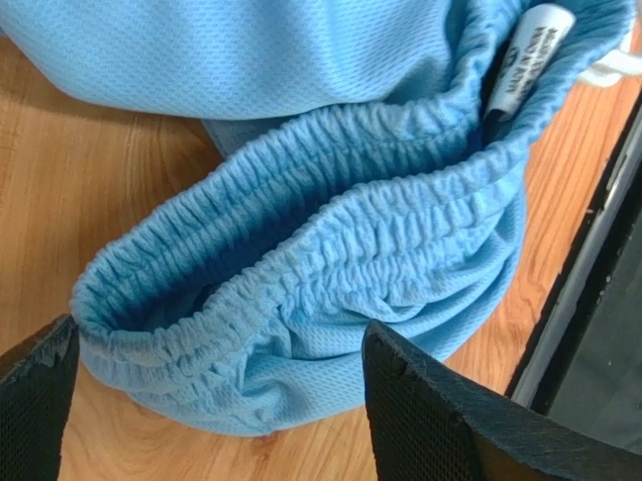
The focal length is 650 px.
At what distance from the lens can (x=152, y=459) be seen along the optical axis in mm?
216

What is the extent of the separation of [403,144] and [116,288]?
8.0 cm

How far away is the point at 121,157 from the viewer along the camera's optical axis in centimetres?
18.0

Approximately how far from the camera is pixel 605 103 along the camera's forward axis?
277 mm

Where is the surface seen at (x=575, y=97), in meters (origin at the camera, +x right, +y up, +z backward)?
(0.096, 0.055, -0.266)

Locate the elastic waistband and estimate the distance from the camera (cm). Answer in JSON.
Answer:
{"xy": [296, 303], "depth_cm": 16.8}

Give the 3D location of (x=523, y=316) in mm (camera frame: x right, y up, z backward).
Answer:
(85, -33, -291)

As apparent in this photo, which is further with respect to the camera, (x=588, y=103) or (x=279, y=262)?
(x=588, y=103)

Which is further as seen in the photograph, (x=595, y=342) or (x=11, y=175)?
(x=595, y=342)

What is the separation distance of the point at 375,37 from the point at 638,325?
238 millimetres

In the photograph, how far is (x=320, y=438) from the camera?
25.3 centimetres

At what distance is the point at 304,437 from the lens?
24.9cm

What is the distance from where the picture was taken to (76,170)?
0.175m

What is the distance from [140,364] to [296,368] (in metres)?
0.045

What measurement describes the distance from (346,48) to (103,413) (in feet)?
0.445

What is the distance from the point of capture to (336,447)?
25.9 centimetres

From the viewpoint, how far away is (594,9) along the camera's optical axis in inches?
7.01

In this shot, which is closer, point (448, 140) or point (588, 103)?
point (448, 140)
